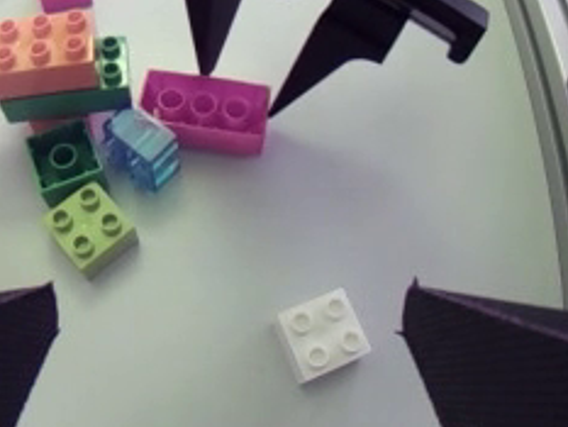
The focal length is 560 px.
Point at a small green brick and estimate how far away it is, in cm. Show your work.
Pixel: (91, 230)
Endpoints: (70, 199), (114, 260)
Size in pixels = sqrt((114 - 70)**2 + (260 - 199)**2) = 75 px
Actual size ~ 3.4 cm
Distance = focal length * actual size / size in pixels = 560 * 3.4 / 75 = 25.4 cm
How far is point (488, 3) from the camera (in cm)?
34.7
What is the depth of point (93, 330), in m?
0.235
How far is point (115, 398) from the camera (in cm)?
22.1
